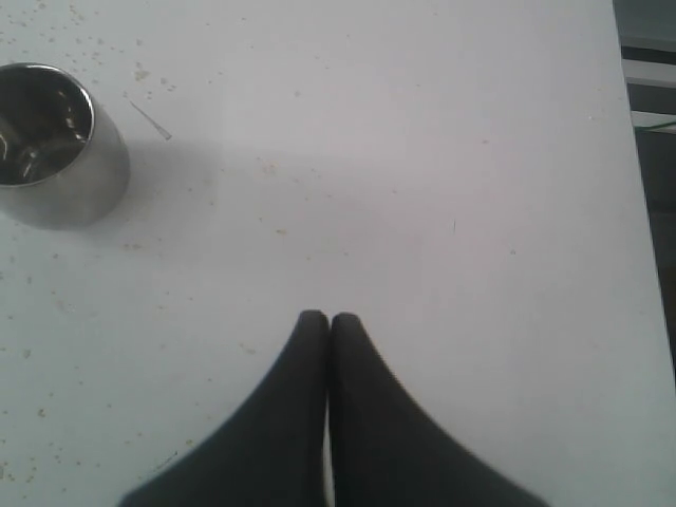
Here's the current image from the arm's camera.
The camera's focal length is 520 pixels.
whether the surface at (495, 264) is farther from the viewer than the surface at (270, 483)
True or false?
true
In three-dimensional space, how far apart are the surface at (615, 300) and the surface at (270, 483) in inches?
14.3
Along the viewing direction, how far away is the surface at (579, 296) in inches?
14.2
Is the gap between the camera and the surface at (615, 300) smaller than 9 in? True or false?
false
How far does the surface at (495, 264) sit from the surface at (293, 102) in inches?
7.3
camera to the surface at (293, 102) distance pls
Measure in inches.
15.2
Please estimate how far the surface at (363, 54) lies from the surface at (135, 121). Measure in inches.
7.0
